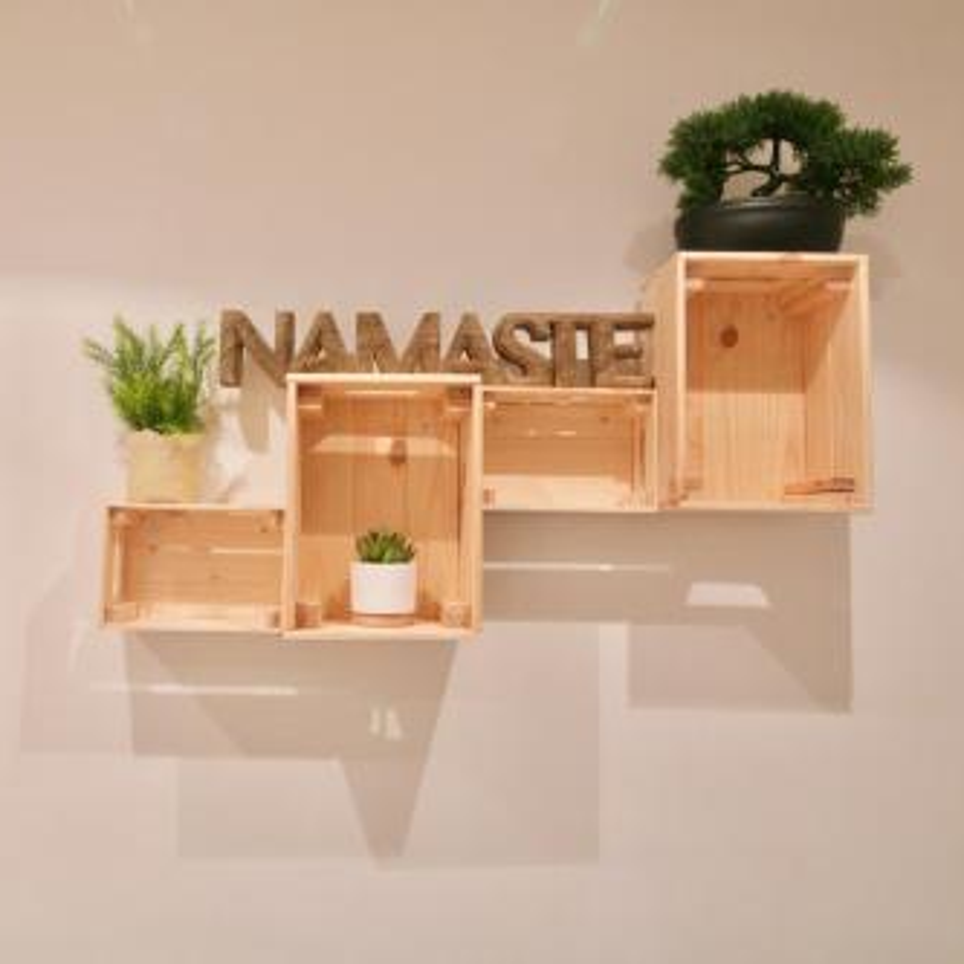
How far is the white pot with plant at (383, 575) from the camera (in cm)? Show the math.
Opposite edges: (383, 529), (383, 623)
Physical size ~ 15.2 cm
Apparent size = 623 - 529 = 94 px
Focal length ~ 830 px
Depth = focal length * physical size / apparent size = 830 * 15.2 / 94 = 134.2 cm
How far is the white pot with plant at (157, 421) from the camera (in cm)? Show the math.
Opposite edges: (150, 326), (150, 504)
Physical size ~ 30.3 cm
Apparent size = 504 - 326 = 178 px
Depth = focal length * physical size / apparent size = 830 * 30.3 / 178 = 141.3 cm
